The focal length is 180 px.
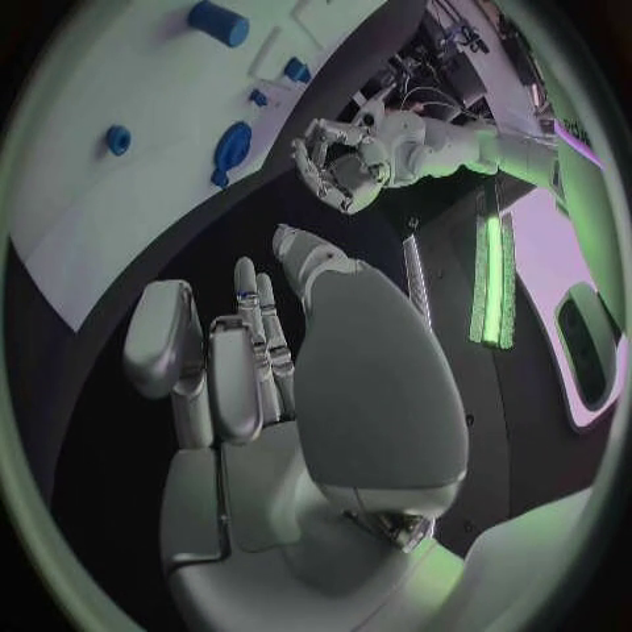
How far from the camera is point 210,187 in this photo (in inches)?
8.27

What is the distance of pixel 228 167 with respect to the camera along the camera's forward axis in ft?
0.635

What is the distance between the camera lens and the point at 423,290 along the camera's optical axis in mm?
1972

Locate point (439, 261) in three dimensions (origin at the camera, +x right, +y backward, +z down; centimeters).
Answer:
(158.1, -184.4, -52.8)

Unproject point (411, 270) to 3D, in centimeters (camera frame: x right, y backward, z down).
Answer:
(141.4, -227.2, -49.8)

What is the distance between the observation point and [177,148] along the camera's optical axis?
10.3 centimetres

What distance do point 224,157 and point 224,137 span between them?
23mm

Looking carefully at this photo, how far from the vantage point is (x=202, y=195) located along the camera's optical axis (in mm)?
205

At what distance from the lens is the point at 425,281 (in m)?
2.001

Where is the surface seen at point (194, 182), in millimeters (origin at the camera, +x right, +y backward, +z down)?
(-146, -167, -131)

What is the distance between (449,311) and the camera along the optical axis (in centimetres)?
154.9

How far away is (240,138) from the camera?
0.564 feet

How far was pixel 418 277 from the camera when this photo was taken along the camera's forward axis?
213.0 centimetres
